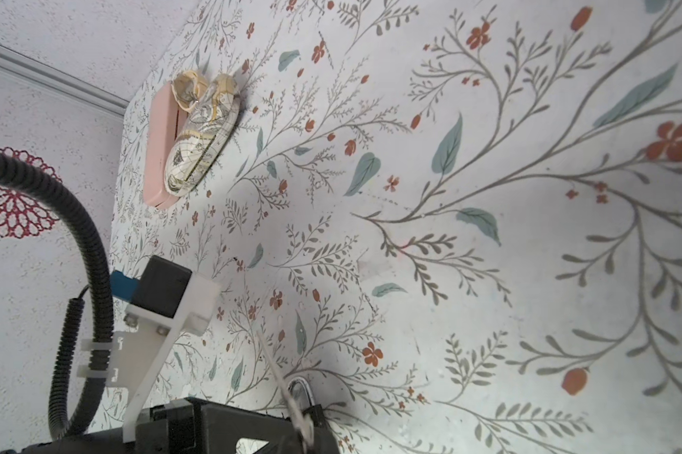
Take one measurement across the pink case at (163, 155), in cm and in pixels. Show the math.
Physical span: about 15.7 cm
Edges: (158, 208), (170, 88)
Span in pixels = sqrt((170 - 158)^2 + (208 - 88)^2) = 121 px
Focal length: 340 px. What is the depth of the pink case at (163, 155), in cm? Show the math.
Depth = focal length * physical span / span in pixels = 340 * 15.7 / 121 = 44.1 cm
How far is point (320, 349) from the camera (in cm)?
24.8
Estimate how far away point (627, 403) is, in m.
0.130
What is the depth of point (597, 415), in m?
0.136
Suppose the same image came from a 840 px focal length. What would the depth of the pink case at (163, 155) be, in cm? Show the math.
Depth = focal length * physical span / span in pixels = 840 * 15.7 / 121 = 109.0 cm
